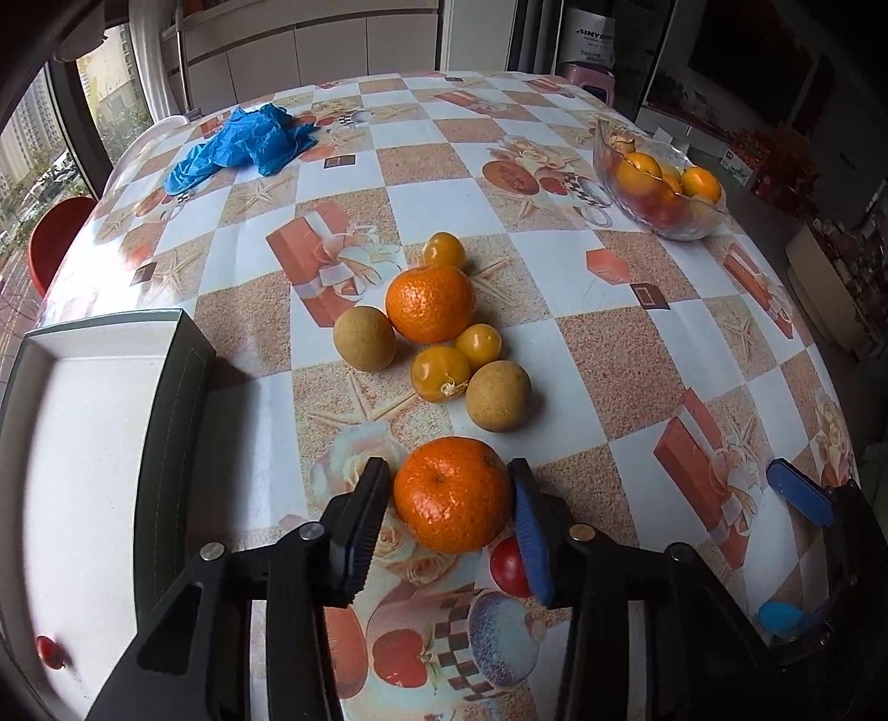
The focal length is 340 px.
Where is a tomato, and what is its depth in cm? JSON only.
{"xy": [439, 371], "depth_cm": 12.6}
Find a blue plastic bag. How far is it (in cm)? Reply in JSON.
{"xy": [257, 136], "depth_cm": 20.9}
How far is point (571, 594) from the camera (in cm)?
6.3
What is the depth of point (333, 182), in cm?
20.9
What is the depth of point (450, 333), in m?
0.134
